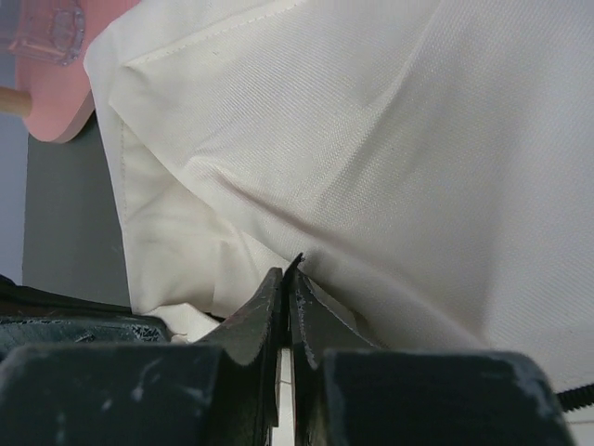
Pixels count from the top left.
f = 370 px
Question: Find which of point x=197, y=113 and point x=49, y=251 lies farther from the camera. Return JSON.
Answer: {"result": "point x=49, y=251"}

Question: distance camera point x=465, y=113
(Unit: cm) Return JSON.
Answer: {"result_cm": 13.7}

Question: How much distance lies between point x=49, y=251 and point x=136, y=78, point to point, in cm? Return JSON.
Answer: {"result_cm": 38.0}

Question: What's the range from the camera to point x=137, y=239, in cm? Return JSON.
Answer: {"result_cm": 19.7}

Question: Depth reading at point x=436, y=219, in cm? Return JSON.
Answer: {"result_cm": 14.1}

